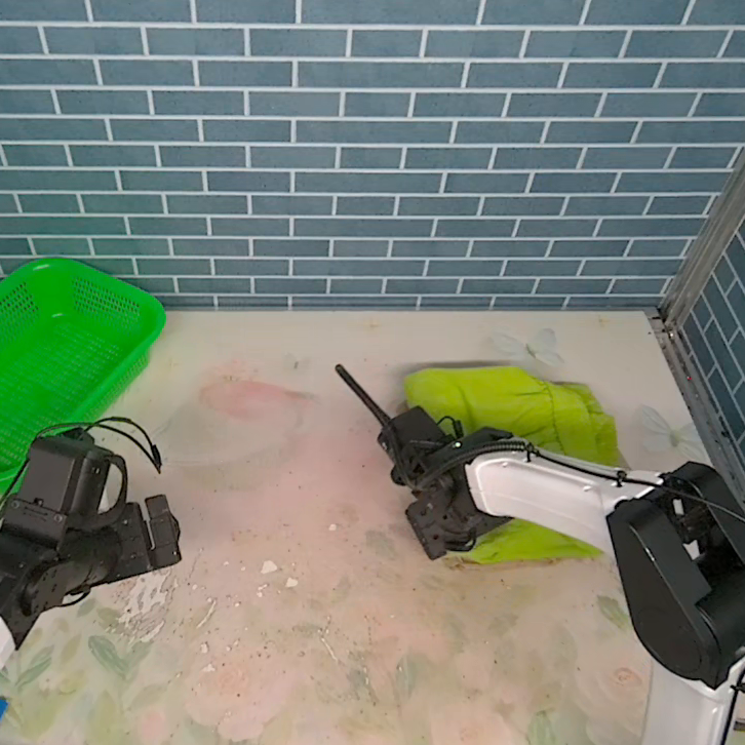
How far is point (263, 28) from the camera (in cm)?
92.3
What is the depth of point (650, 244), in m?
1.196
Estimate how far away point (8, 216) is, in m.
1.148
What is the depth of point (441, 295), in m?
1.272
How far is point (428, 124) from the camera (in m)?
1.025
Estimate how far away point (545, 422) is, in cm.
101.6
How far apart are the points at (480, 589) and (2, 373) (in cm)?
76.4
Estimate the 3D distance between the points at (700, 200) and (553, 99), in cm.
31.0
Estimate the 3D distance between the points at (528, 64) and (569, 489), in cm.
61.7
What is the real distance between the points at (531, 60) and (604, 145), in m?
0.179
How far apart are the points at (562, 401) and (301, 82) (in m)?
0.550
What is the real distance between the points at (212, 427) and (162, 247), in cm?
30.4
